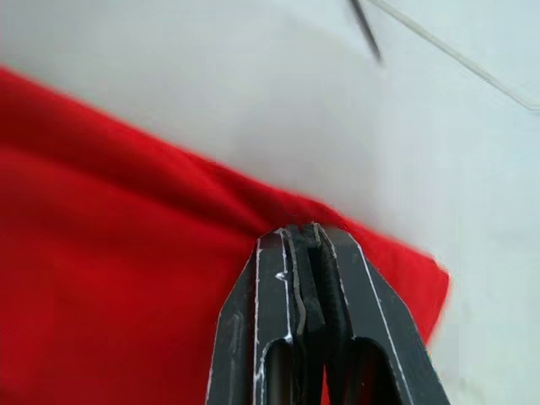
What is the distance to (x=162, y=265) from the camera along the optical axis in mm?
86

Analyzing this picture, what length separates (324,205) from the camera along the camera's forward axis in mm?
103

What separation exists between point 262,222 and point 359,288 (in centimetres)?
3.8

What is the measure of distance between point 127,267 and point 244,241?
3.1cm

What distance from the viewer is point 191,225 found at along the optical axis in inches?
3.51

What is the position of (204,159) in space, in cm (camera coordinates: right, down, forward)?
(-1.8, -1.2, 9.3)

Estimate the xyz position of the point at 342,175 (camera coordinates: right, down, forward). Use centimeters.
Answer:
(2.5, -0.9, 11.4)

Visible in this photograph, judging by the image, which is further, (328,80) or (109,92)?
(328,80)

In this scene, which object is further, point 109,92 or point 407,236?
point 407,236

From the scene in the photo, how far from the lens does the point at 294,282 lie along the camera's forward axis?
0.220ft

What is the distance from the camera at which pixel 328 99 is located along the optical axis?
118 millimetres

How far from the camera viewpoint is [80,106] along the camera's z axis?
0.083 m

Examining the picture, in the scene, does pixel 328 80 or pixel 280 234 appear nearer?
pixel 280 234

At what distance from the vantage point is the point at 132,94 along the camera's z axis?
0.294ft

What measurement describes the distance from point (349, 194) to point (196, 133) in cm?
5.5

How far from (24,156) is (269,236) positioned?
0.062 meters

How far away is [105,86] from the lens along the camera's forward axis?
0.286ft

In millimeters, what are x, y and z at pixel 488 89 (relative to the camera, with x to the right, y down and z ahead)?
(107, -55, 159)

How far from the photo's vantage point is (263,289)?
0.064 m

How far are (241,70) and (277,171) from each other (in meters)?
0.035
